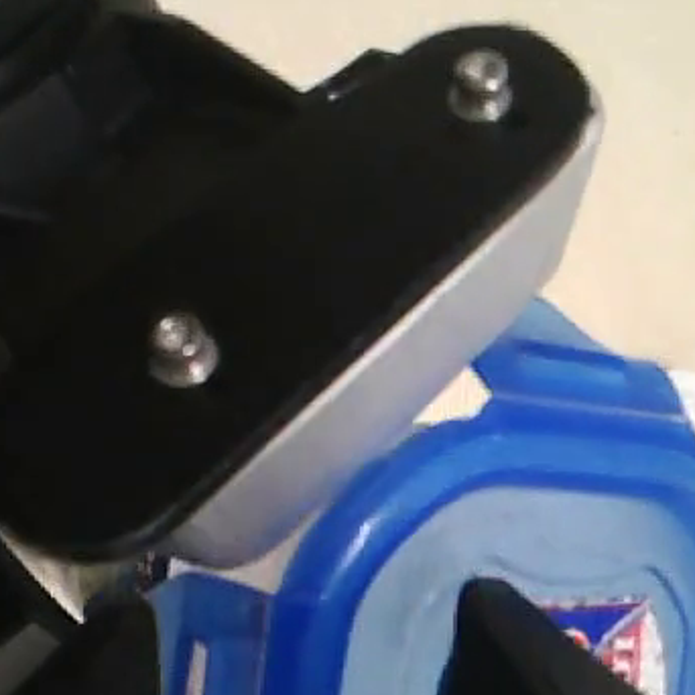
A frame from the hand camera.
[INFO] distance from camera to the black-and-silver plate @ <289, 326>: 9 centimeters
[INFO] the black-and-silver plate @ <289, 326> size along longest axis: 7 centimeters
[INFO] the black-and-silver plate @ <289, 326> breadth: 3 centimeters
